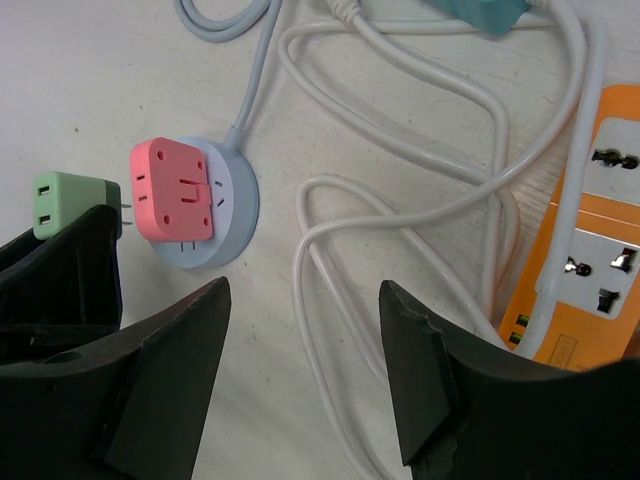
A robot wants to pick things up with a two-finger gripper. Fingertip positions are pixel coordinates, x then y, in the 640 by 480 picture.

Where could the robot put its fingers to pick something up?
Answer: [[526, 208], [605, 221]]

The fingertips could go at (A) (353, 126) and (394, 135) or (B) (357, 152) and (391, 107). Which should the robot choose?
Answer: B

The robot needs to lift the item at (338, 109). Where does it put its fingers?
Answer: [[361, 151], [385, 109]]

